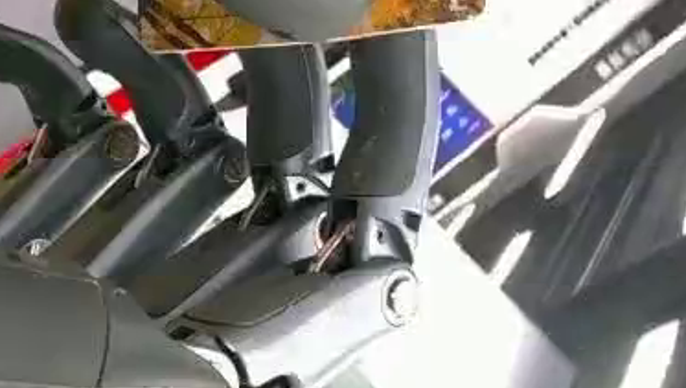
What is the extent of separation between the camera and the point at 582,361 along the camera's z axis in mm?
3901

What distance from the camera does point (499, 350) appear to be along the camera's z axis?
3.69 m

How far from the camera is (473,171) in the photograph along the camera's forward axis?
21.603 feet

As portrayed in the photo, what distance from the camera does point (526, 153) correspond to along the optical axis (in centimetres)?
659.7
